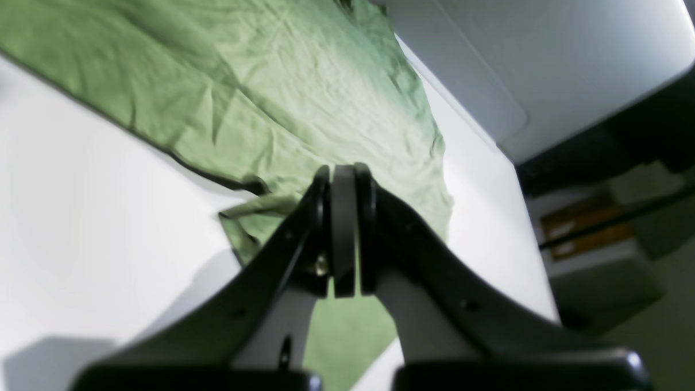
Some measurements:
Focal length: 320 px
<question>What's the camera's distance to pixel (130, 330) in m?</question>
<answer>0.147 metres.</answer>
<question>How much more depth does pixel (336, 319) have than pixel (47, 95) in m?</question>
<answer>0.071 metres.</answer>
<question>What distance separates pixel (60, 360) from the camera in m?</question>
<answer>0.127 metres.</answer>
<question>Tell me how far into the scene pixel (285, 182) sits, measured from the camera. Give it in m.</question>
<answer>0.239 metres.</answer>
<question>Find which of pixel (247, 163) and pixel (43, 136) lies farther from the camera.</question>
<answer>Pixel (247, 163).</answer>
